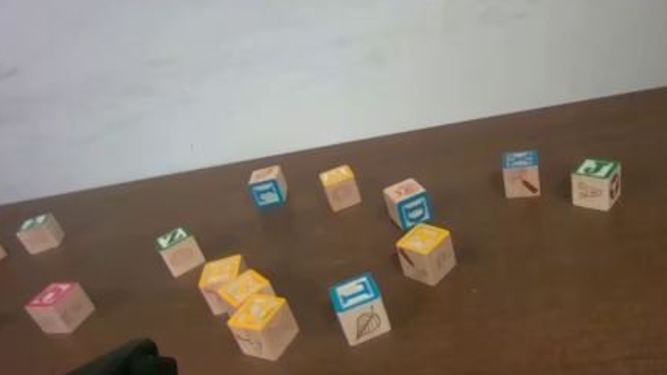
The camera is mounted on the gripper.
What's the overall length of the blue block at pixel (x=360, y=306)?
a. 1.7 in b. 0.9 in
a
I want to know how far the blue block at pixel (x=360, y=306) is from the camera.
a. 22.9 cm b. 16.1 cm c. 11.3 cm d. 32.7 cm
d
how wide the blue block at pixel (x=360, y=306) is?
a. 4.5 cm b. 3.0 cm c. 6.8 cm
b
